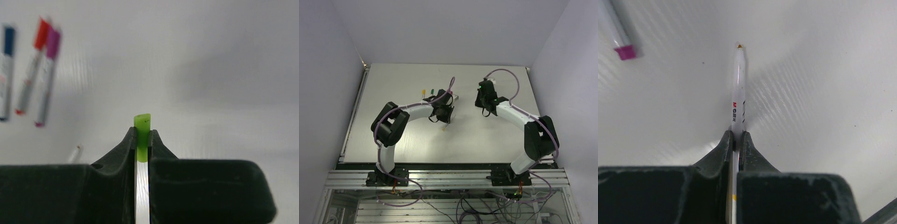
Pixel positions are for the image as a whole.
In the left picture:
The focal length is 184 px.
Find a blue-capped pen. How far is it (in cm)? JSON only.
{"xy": [6, 65], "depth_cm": 26.9}
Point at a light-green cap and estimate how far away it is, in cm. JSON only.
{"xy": [142, 120], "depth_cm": 14.0}
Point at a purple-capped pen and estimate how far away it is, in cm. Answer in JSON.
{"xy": [47, 74], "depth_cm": 25.6}
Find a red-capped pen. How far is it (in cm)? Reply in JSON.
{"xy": [35, 60], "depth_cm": 26.3}
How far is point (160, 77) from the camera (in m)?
0.234
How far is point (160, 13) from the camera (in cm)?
22.9
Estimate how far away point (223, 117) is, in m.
0.223
